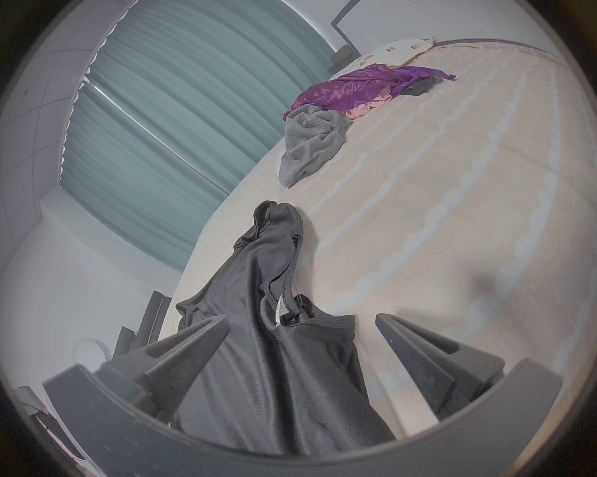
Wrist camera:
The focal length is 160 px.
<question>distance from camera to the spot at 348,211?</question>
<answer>The spot at 348,211 sits about 198 millimeters away.</answer>
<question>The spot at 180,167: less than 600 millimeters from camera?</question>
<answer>no</answer>
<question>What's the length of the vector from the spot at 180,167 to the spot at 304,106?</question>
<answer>Somewhere around 1580 millimeters.</answer>
